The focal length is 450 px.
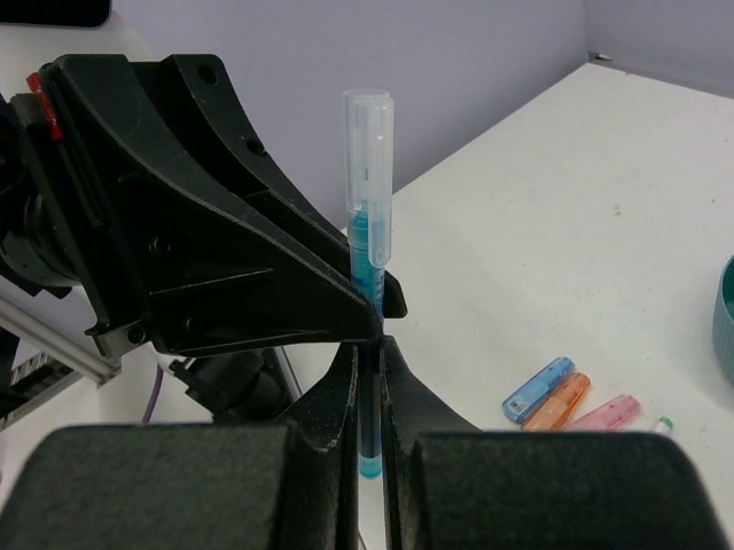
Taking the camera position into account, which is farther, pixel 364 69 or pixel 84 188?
pixel 364 69

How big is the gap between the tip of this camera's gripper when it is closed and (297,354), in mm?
498

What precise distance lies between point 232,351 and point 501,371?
38.8 centimetres

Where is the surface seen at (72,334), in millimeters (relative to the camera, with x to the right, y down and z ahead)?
(-485, 83, 714)

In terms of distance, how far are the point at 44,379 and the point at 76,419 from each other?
1.221 ft

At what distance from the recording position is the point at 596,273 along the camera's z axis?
51.7cm

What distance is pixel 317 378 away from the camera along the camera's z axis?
58.7cm

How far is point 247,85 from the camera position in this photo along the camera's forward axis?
0.625m

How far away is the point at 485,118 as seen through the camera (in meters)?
0.822

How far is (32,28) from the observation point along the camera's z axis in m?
0.148

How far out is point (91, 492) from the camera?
0.102 ft

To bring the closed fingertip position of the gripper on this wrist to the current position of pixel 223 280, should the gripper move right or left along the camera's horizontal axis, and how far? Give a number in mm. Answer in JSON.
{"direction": "left", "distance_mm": 48}

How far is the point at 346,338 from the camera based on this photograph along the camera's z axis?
134mm

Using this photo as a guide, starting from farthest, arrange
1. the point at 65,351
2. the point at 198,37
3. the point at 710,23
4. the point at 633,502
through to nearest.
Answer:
1. the point at 65,351
2. the point at 710,23
3. the point at 198,37
4. the point at 633,502

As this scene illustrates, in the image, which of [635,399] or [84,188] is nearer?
[84,188]

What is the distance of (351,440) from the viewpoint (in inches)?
2.80

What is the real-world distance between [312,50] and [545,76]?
0.450m

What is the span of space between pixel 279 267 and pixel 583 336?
1.395ft

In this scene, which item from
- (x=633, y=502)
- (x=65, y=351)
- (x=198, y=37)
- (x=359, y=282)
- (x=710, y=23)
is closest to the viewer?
(x=633, y=502)

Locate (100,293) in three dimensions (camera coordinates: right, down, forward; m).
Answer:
(-0.094, 0.004, 0.152)

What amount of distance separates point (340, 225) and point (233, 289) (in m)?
0.671

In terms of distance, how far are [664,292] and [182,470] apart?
21.29 inches

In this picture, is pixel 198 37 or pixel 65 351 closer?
pixel 198 37

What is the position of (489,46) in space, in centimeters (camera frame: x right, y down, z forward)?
(18.9, -39.5, 74.9)

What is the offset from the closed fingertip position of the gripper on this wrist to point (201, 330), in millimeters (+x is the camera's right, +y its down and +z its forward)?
(-61, -1, 11)

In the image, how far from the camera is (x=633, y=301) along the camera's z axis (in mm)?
477

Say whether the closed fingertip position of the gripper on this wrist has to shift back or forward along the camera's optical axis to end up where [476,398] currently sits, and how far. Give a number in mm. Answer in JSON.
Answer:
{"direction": "forward", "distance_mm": 331}
